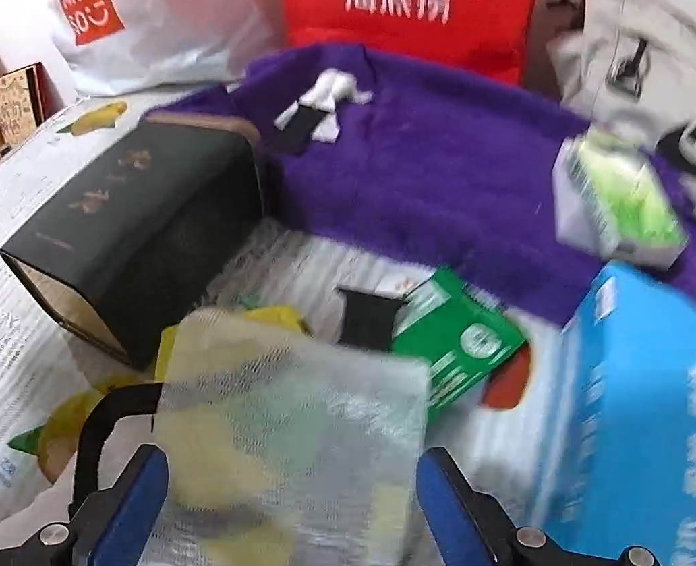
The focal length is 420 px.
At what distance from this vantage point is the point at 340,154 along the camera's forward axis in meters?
0.28

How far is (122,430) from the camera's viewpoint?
0.392ft

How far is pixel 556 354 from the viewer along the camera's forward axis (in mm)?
184

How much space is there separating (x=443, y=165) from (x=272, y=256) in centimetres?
13.8

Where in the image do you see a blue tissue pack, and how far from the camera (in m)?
(641, 425), 0.102 m

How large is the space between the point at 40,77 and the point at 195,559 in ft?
2.83

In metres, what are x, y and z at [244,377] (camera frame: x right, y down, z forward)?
(-0.033, 0.030, 0.128)

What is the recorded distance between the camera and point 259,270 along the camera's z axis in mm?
212

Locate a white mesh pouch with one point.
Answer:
(291, 459)

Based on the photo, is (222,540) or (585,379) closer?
(222,540)

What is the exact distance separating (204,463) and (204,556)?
0.094ft

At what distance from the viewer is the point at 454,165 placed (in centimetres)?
27.6

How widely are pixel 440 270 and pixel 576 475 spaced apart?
12.0 centimetres

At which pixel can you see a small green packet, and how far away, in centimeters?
[459,337], 17.8 centimeters

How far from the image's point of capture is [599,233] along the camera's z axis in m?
0.19

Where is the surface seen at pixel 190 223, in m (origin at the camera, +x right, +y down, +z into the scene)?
(-0.067, -0.027, 0.171)

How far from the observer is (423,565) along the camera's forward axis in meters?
0.12

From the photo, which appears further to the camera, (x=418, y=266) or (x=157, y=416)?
(x=418, y=266)

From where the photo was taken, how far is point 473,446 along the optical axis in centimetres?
15.5
